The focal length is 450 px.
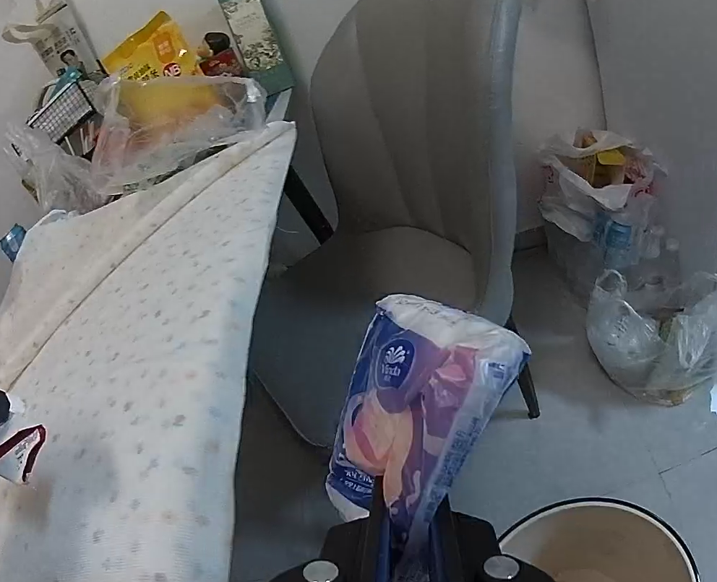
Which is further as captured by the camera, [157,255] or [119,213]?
[119,213]

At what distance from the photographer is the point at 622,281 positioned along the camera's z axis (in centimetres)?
76.6

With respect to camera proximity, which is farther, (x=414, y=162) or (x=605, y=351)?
(x=605, y=351)

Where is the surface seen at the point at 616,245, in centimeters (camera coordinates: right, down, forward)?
(52.9, -11.6, 81.2)

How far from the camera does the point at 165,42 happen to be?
27.24 inches

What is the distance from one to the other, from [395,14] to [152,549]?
2.516 ft

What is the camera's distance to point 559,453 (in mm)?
813

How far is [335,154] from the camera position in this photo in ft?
2.72

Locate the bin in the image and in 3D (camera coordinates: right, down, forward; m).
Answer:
(621,527), at (0.283, 0.246, 0.366)

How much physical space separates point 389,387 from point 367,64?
2.434 feet

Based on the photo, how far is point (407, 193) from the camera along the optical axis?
2.625 feet

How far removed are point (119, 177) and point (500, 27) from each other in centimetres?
47.0

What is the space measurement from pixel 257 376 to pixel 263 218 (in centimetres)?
36.6

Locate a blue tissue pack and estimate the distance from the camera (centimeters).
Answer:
[426, 404], 10.0 centimeters

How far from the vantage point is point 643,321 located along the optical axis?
0.74 meters

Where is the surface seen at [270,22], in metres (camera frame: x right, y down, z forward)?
(-0.204, -0.603, 0.841)

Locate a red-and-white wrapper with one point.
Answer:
[15,455]

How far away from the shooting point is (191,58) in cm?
73.6

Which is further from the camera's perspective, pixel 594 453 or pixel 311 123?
pixel 311 123

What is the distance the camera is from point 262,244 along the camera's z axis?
0.35 m
